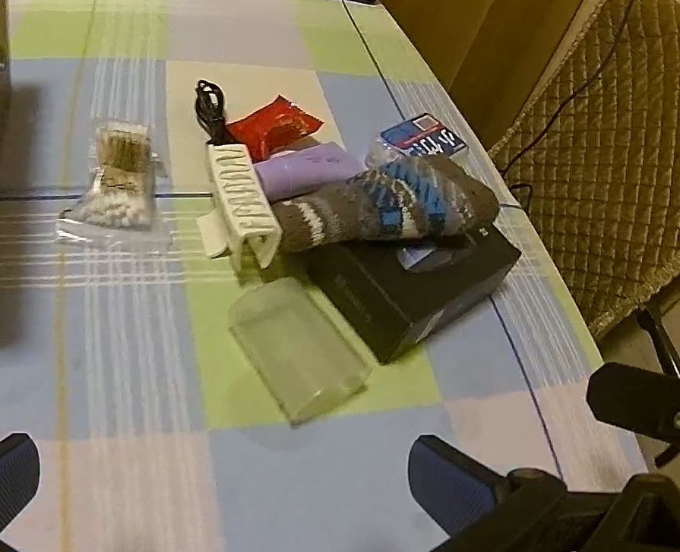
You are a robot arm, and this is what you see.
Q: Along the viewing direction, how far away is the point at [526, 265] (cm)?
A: 46.3 centimetres
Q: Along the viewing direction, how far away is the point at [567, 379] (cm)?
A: 39.8 centimetres
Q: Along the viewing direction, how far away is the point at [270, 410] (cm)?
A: 30.6 centimetres
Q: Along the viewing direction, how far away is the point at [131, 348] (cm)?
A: 30.0 centimetres
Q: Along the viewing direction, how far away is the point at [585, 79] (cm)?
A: 87.0 centimetres
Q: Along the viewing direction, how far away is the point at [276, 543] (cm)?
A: 26.0 centimetres
